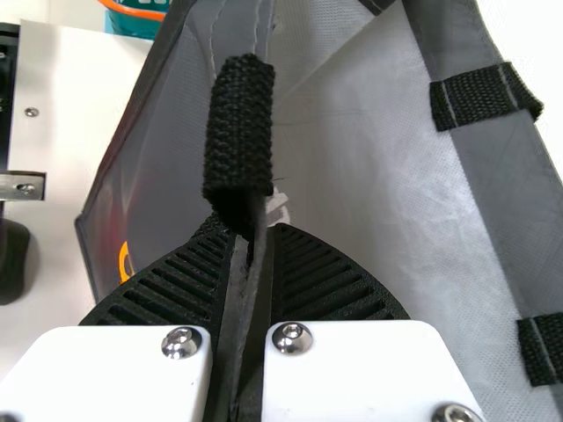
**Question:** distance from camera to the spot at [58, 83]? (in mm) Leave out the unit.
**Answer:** 460

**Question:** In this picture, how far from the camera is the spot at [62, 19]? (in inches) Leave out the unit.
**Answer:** 24.7

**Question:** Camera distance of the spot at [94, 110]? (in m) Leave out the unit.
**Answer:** 0.468

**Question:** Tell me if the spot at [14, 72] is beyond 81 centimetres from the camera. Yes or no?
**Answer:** No

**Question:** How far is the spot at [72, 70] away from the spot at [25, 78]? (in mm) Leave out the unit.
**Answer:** 56

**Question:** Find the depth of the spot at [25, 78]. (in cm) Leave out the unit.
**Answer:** 44.6

